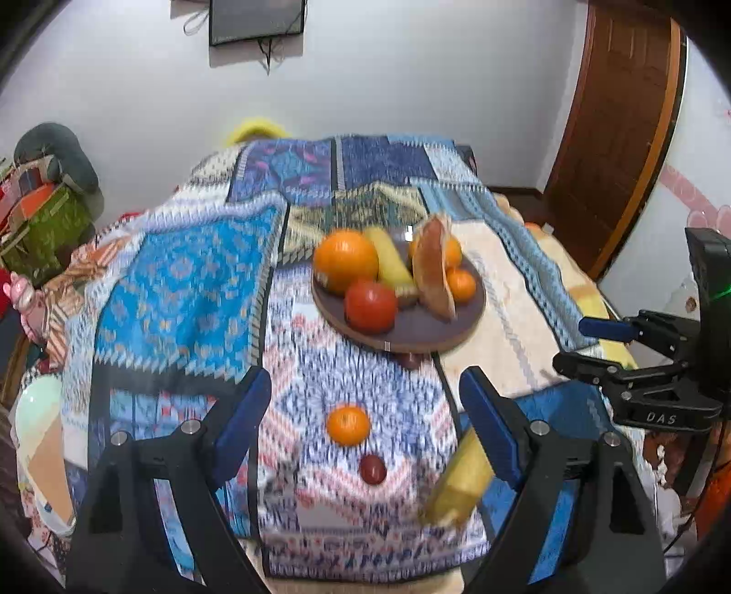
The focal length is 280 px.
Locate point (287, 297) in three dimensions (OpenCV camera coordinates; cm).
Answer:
(-8.3, 0.3, 28.7)

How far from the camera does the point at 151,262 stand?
0.909 feet

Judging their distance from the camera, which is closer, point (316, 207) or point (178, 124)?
point (316, 207)

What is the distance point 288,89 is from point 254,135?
266mm

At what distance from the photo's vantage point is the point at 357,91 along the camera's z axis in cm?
108.5

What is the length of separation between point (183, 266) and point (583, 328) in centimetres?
42.2

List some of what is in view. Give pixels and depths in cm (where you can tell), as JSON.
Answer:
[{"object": "yellow banana", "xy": [462, 480], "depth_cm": 15.6}, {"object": "small dark red fruit", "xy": [373, 469], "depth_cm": 17.4}, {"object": "upright papaya slice", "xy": [434, 274], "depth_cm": 26.8}, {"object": "wooden door", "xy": [612, 128]}, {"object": "round dark plate", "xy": [411, 331], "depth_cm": 27.3}]

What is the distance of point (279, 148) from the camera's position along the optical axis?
53.5cm

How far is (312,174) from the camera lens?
0.51 m

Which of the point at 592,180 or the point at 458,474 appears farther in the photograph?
the point at 592,180

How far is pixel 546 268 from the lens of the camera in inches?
14.45

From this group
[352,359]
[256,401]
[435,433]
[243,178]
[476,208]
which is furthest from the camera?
[476,208]

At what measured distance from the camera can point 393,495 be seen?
17.0 cm

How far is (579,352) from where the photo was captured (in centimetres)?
27.5

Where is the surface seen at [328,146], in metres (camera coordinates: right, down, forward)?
(-0.088, -0.339, 0.578)

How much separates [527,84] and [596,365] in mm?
1989

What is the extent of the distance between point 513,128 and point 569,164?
555mm

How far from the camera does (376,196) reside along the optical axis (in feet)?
1.49
